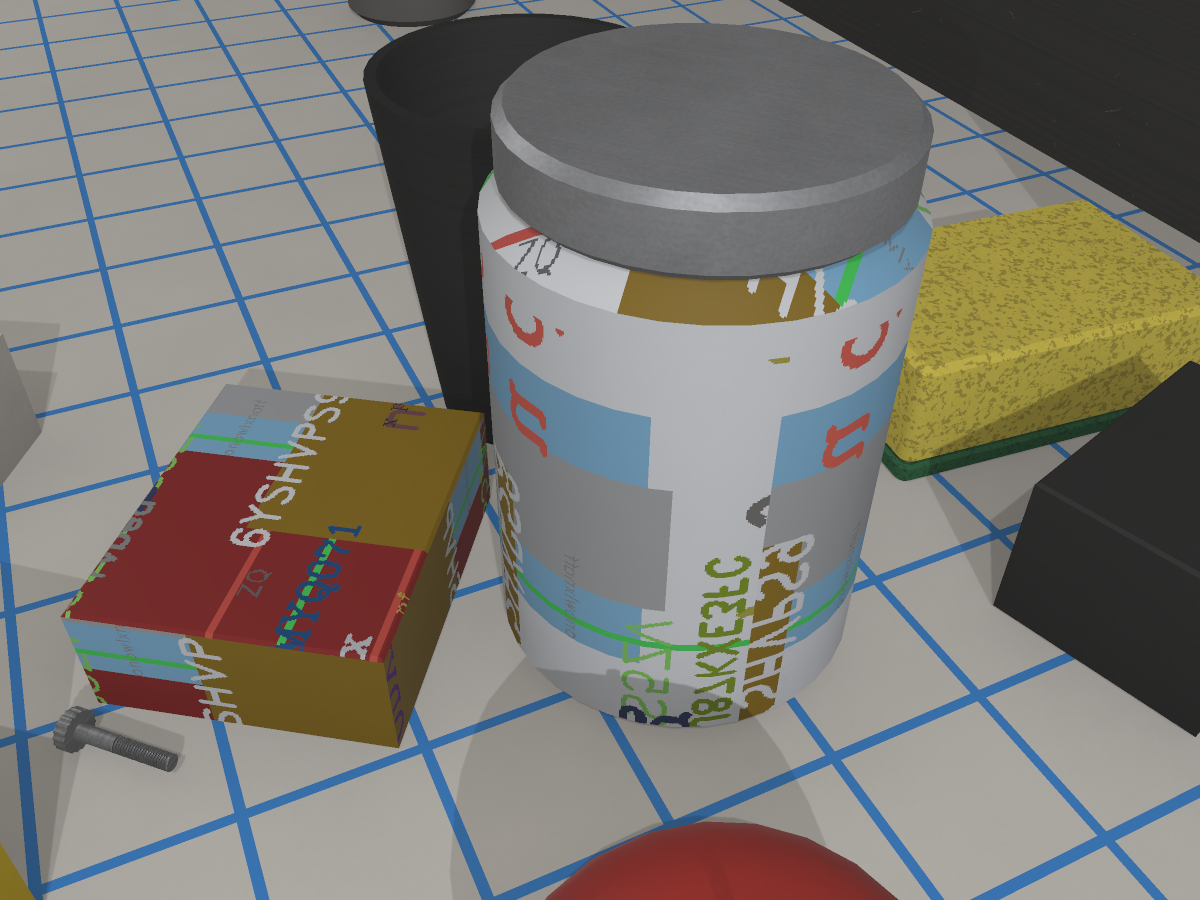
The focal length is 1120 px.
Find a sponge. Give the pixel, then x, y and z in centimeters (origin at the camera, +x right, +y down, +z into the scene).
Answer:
(1035, 336), at (11.7, -3.0, 30.2)

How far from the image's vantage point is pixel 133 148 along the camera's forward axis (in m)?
0.47

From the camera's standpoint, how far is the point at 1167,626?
242 millimetres

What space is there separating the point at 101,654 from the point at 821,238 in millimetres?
174

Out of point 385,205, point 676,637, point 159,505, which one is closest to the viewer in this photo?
point 676,637

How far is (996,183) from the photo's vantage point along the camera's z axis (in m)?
0.46

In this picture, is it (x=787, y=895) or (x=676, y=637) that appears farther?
(x=676, y=637)

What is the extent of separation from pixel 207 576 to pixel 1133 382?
255mm

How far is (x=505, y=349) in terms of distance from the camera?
206 mm

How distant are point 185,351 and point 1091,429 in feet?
0.92

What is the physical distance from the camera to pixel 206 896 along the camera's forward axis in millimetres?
220

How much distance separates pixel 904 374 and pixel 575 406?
0.13 meters

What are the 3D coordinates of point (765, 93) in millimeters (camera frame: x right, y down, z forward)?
(29, -63, 197)

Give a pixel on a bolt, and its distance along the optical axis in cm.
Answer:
(85, 732), 24.1 cm

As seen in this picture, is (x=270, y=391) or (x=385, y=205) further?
(x=385, y=205)

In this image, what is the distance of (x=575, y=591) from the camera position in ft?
0.74

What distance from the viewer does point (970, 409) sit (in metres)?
0.30

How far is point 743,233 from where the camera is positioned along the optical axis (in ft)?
0.56

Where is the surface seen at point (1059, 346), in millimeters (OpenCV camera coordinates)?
(123, -28, 301)
